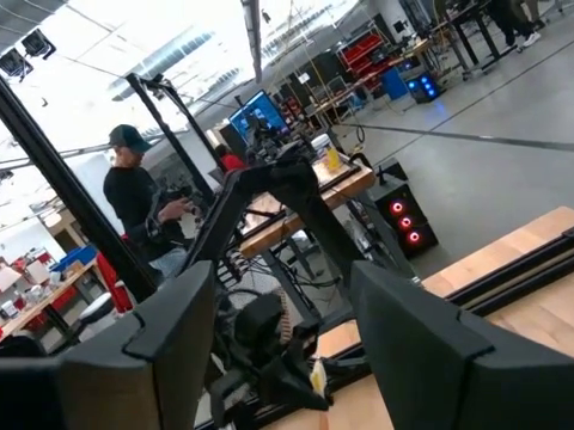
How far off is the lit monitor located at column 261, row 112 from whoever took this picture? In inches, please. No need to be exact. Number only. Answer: 127
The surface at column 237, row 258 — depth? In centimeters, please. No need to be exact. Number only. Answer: 211
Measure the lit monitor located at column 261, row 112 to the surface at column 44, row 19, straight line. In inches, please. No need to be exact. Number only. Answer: 65
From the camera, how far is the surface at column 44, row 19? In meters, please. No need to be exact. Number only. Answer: 2.34
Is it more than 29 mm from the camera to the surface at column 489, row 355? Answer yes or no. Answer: Yes.
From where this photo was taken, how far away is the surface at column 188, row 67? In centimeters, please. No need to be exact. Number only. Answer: 514
